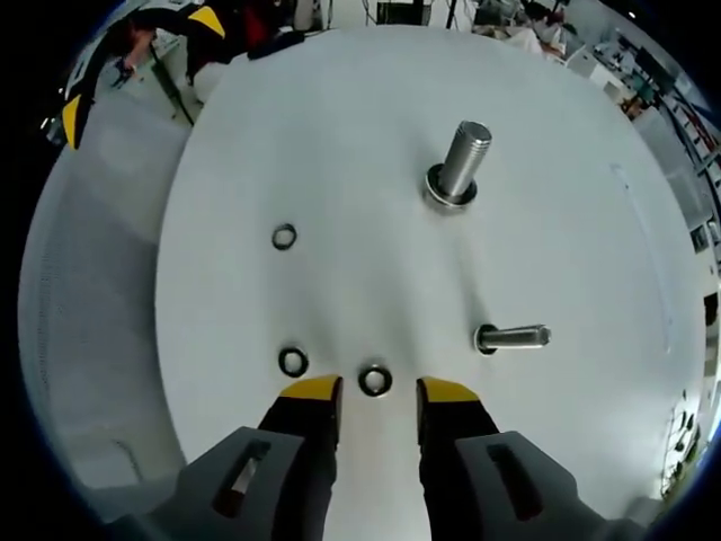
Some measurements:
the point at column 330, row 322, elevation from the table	0 mm
